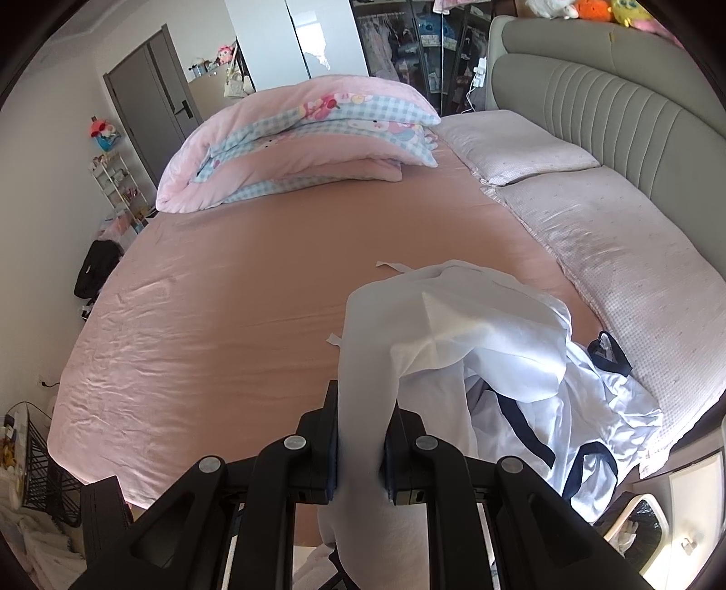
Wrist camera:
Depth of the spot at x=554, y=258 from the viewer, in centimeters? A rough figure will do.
The depth is 44 centimeters.

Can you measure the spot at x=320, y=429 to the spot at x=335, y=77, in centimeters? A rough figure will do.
85 centimeters

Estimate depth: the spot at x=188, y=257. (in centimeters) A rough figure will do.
Around 73 centimeters.

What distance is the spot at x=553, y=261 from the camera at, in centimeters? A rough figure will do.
44 centimeters, roughly.

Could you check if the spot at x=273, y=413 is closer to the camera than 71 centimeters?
Yes

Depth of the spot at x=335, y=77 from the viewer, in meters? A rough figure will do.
0.57 meters or so.

